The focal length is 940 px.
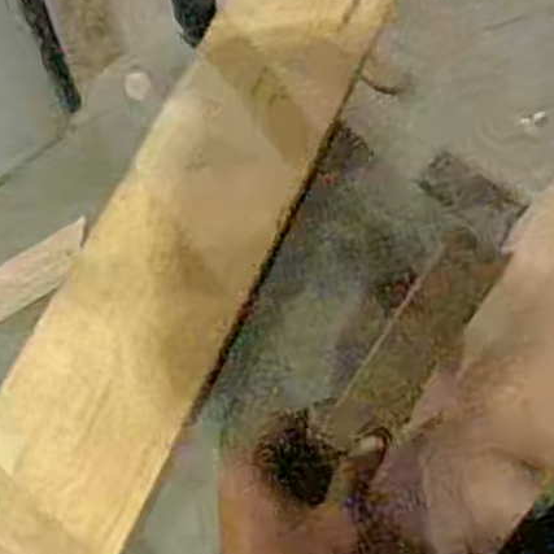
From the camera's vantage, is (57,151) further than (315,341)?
Yes

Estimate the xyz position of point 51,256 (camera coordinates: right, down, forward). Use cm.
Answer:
(-14.9, -1.4, 62.9)

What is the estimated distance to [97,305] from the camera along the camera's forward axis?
1.900ft

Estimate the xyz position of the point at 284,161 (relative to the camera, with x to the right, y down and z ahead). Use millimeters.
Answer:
(5, -76, 618)

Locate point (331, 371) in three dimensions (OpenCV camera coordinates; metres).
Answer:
(0.034, 0.059, 0.587)

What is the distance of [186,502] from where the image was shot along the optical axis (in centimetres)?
56.1

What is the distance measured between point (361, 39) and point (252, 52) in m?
0.08

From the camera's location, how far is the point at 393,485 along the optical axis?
55.5cm

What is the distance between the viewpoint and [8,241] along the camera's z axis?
664 mm

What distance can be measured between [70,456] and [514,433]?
0.856 feet

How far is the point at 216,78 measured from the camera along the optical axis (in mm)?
652

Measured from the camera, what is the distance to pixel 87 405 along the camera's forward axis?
566 millimetres

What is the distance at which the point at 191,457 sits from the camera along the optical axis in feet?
1.86

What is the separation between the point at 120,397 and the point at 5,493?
0.08 metres

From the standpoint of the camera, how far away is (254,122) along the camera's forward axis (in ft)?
2.08

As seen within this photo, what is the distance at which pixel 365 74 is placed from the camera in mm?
642

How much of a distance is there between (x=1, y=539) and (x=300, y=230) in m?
0.26

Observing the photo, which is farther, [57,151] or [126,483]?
[57,151]

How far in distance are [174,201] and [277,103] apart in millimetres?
99

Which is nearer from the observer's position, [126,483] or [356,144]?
[126,483]

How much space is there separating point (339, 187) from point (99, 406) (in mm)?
210
